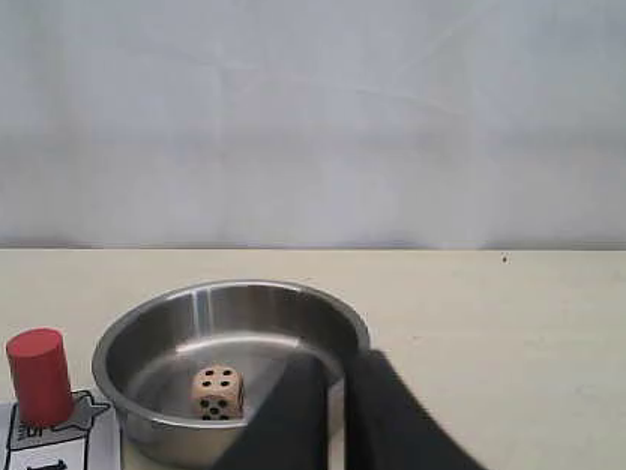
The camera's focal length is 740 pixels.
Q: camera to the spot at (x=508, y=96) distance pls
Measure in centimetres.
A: 66.4 centimetres.
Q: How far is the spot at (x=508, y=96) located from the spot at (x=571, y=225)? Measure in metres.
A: 0.145 metres.
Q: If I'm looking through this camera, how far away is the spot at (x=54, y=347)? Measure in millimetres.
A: 468 millimetres.
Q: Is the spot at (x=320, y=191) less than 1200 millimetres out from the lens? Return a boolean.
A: True
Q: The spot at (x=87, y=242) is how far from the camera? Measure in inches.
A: 29.8 inches.
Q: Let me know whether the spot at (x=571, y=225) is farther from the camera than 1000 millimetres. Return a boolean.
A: False
